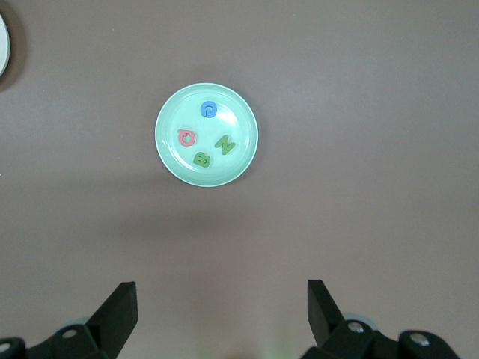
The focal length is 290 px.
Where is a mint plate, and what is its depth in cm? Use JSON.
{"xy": [239, 120], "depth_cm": 56.9}
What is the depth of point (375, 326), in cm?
64.5
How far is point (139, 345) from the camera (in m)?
0.660
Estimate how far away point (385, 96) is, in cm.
56.4
